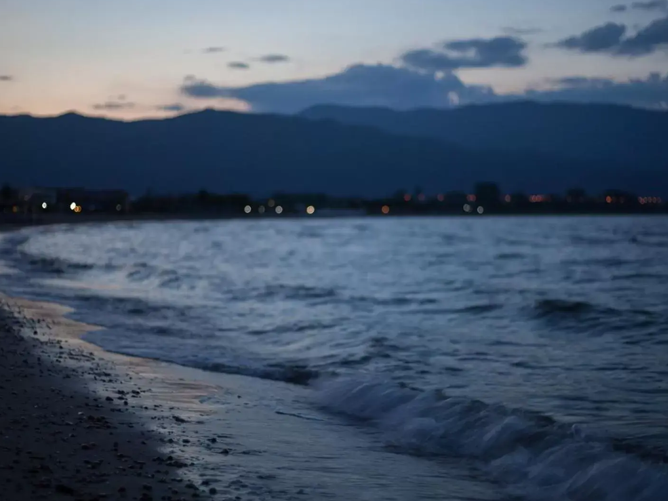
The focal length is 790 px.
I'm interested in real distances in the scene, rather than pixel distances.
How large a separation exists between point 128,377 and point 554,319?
9157 millimetres

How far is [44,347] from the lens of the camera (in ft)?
34.8

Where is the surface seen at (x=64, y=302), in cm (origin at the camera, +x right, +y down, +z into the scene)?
(-602, 115, 1774)

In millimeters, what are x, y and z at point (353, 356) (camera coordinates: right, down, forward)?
(292, 1583, 11729)

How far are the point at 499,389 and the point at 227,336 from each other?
6.11 meters

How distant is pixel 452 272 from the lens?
2978cm

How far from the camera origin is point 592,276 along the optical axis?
1047 inches

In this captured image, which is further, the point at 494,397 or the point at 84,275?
the point at 84,275

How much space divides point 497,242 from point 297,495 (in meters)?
55.6

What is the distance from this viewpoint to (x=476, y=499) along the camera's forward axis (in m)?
5.64

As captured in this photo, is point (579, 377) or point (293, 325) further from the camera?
point (293, 325)

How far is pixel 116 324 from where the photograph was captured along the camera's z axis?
572 inches

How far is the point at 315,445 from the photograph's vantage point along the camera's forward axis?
22.5ft

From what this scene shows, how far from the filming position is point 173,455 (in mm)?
5934

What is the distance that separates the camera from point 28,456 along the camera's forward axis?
529 cm

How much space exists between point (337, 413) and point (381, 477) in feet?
8.15

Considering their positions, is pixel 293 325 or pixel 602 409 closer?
pixel 602 409

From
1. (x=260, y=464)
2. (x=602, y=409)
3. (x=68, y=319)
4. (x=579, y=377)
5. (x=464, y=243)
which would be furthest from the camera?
(x=464, y=243)

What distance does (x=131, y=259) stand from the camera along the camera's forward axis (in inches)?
1447

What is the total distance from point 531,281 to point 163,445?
67.8 feet

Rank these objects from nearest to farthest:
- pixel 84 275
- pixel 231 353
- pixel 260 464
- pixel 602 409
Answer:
pixel 260 464 < pixel 602 409 < pixel 231 353 < pixel 84 275

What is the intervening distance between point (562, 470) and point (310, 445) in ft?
6.90

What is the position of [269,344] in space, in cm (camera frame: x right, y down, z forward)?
(-108, 158, 1323)
